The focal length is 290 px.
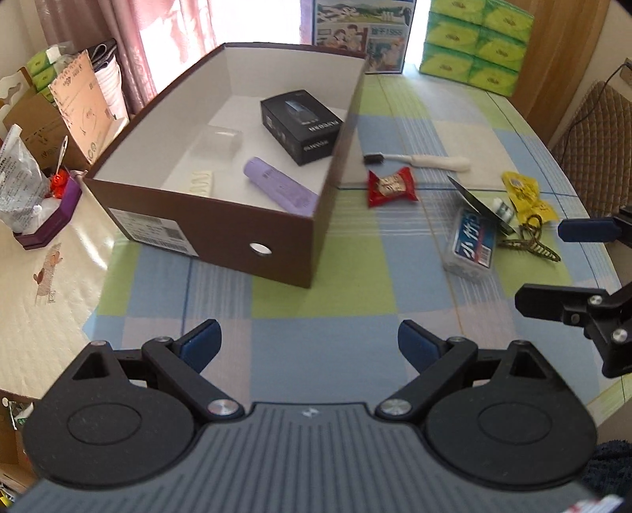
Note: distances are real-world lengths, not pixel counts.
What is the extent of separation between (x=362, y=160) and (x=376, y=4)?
35.2 centimetres

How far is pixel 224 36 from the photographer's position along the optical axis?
3.811 feet

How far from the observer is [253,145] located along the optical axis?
1.382 ft

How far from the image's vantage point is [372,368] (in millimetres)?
262

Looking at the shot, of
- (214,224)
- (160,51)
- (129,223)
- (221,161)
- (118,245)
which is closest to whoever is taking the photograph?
(214,224)

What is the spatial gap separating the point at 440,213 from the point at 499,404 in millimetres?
349

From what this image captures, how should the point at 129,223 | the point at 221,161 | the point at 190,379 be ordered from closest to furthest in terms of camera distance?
the point at 190,379
the point at 129,223
the point at 221,161

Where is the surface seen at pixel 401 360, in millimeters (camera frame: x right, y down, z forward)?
(89, 108, 265)

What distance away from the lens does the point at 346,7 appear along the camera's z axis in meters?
0.410

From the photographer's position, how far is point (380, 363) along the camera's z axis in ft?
0.868

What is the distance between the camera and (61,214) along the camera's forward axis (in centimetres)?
66.3

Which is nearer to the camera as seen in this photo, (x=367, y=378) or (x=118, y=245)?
(x=367, y=378)

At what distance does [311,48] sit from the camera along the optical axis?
0.387 metres

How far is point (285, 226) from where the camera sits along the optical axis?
0.716 ft

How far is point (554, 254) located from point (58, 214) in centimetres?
117.5

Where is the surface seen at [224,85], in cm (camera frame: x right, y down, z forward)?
(-15.4, -29.7, 45.2)

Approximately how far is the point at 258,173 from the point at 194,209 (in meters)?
0.146

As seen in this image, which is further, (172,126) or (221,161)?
(221,161)

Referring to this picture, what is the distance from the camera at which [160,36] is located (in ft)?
3.522

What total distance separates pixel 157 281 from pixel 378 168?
327 millimetres

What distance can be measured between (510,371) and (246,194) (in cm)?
35.3

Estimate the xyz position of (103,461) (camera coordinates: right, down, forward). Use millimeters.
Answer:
(-40, 40, 35)

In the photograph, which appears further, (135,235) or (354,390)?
(135,235)
